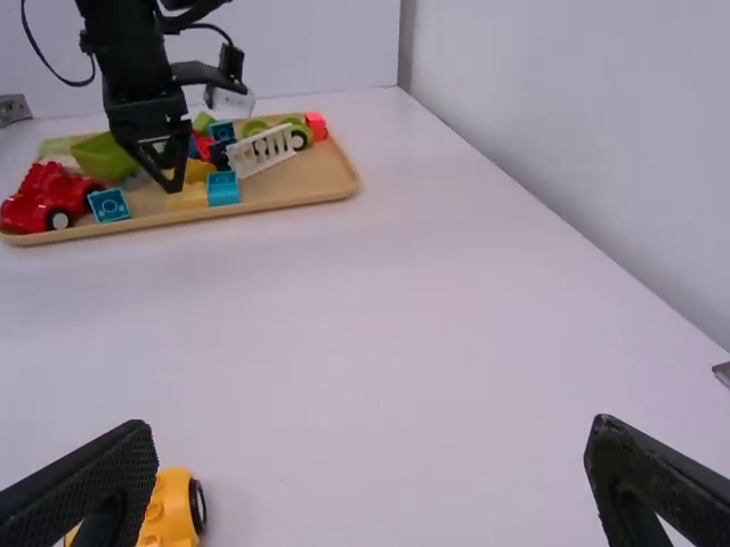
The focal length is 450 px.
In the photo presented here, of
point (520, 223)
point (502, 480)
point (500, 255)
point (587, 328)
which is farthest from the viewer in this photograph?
point (520, 223)

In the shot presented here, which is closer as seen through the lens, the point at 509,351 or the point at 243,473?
the point at 243,473

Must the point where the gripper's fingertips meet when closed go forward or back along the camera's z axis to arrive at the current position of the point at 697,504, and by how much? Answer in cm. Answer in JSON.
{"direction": "back", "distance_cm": 3.1}

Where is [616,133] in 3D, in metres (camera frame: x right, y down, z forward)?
(0.248, -0.144, 0.440)

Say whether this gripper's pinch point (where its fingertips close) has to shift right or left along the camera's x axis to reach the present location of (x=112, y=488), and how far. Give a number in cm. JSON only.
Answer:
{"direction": "left", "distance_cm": 4.7}

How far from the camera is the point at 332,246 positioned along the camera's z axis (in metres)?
0.448

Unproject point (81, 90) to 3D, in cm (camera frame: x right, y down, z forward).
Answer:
(-45.7, -30.2, 70.9)

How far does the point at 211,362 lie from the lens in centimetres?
33.1

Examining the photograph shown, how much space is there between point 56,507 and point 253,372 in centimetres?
26.3

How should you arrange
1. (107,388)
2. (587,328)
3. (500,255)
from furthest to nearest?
(500,255) → (587,328) → (107,388)

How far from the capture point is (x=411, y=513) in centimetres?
24.9

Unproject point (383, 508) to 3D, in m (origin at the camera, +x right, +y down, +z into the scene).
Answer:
(0.010, 0.129, 0.250)

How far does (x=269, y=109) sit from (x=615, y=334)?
2.080 feet

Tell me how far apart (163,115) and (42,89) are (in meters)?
0.459

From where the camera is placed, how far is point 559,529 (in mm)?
243

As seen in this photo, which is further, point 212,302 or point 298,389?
point 212,302

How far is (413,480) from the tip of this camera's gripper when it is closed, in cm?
19.0

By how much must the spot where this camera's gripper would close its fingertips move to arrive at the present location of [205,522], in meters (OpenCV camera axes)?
(-0.088, 0.097, 0.145)

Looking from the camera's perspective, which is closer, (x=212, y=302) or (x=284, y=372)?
(x=284, y=372)

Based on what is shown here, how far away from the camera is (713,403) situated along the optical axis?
0.310 m

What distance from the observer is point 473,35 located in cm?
64.3

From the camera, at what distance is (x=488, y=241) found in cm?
46.0

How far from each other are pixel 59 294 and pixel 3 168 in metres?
0.319

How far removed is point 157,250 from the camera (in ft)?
1.438

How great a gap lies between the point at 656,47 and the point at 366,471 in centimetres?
42.2

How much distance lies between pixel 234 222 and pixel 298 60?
450 millimetres

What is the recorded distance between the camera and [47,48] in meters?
0.663
